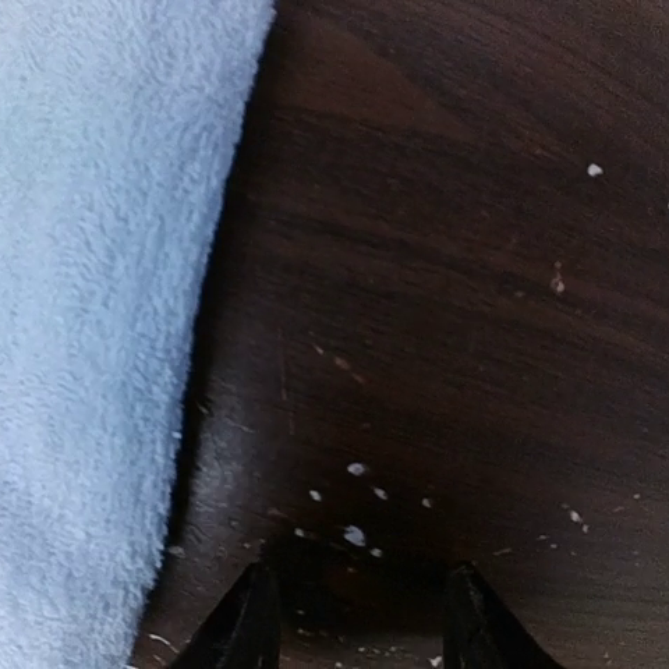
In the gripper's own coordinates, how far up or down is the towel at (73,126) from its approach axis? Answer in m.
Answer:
0.09 m up.
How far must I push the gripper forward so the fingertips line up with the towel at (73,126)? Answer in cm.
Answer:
2 cm.
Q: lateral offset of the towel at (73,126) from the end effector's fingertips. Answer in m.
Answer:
0.06 m left.
